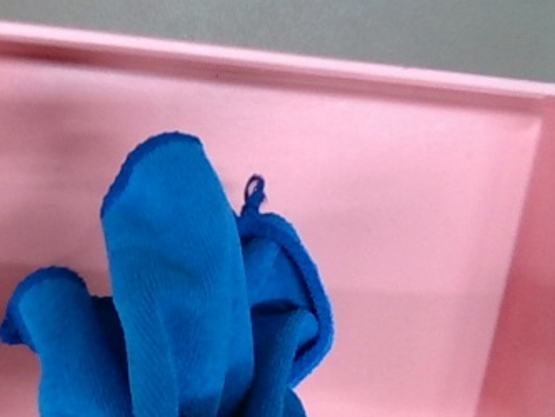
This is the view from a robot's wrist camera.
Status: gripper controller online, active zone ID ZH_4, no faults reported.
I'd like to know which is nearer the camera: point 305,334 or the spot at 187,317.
The spot at 187,317
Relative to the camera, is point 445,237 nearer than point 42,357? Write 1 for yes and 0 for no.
0
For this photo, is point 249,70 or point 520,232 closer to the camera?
Point 249,70
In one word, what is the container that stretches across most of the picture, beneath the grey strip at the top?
Tray
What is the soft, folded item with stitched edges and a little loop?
A blue cloth
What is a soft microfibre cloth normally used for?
It is normally used for wiping and cleaning surfaces.
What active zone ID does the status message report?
The active zone ID is ZH_4.
